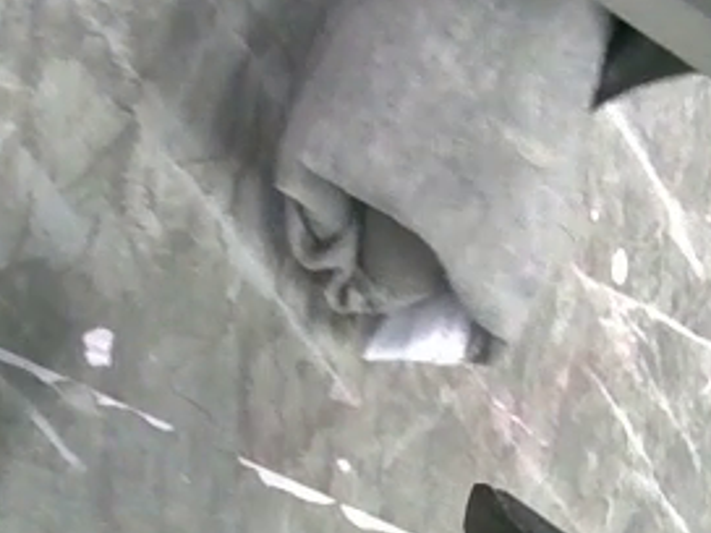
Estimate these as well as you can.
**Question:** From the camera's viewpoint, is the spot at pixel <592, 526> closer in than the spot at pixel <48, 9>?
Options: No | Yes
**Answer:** No

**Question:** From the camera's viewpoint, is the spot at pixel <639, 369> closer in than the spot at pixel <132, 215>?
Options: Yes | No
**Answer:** No

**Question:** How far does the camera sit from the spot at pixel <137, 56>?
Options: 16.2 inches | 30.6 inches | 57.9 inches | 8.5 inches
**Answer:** 8.5 inches

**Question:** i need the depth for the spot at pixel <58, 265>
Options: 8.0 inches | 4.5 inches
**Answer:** 8.0 inches

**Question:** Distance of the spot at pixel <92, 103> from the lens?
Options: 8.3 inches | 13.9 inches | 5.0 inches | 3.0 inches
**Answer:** 8.3 inches

